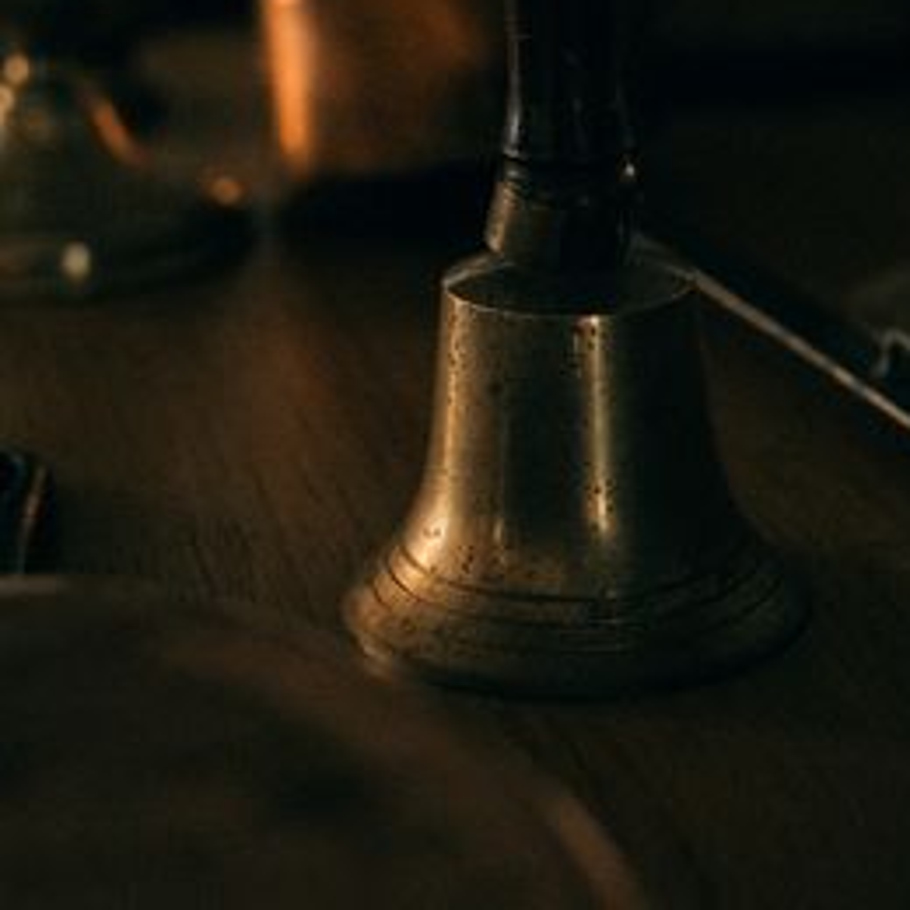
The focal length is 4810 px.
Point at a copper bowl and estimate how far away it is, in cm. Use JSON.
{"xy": [383, 68], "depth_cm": 124.0}
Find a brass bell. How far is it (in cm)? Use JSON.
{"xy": [565, 320], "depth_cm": 93.1}
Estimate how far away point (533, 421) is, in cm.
93.4
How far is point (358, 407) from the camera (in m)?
1.090
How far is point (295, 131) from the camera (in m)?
1.238
